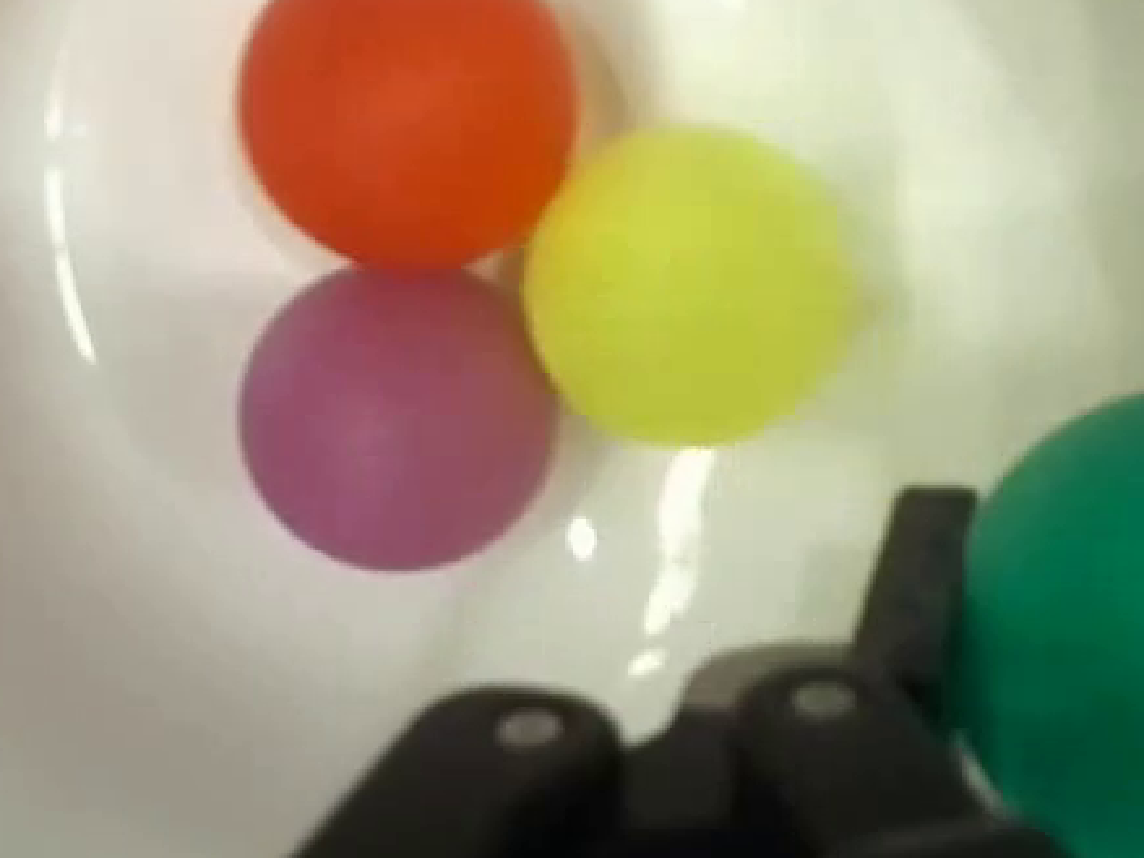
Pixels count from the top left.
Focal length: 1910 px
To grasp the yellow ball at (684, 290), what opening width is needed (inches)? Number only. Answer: 1.5
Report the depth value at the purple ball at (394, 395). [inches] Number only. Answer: 9.0
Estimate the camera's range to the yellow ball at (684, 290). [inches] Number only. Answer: 8.4
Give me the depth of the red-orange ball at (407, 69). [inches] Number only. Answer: 8.1
